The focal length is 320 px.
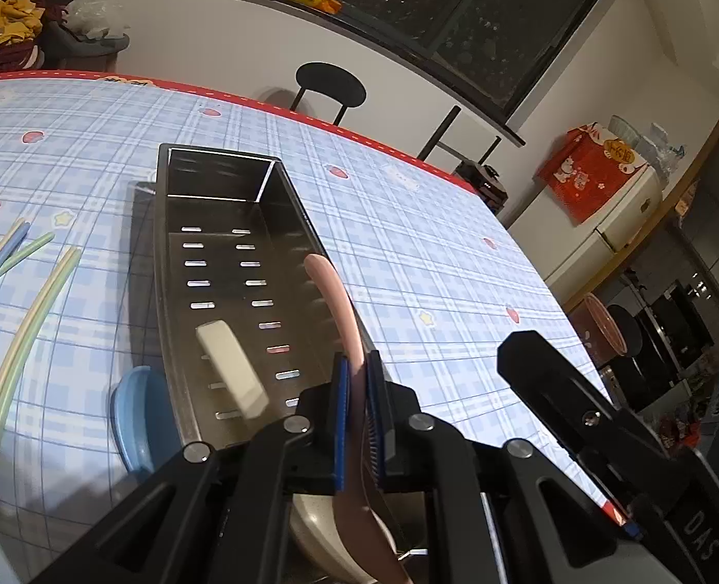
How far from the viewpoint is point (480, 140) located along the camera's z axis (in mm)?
1401

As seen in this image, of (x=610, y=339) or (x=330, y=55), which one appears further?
(x=330, y=55)

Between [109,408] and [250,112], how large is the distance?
0.398m

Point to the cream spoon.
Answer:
(233, 367)

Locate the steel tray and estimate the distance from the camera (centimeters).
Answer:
[220, 160], 20.0 centimeters

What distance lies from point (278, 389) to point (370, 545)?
3.84 inches

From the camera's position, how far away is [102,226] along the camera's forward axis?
152 mm

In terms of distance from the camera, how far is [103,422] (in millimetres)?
95

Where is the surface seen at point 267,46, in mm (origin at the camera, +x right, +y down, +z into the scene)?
(-317, -849, 826)

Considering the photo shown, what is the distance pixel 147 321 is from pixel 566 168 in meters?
1.964

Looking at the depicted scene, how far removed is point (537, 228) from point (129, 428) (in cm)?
194.6

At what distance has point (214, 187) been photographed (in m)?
0.214

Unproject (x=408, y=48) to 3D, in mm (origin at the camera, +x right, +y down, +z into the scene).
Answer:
(214, -1032, 1048)

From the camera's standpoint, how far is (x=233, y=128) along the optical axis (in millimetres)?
312

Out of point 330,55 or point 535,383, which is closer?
point 535,383

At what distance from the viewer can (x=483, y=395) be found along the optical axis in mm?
231

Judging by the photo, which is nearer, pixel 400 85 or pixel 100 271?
pixel 100 271

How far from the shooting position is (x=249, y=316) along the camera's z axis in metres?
0.174

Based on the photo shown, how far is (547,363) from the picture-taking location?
8.3 cm

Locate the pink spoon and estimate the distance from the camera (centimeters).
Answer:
(334,299), 12.7 centimeters
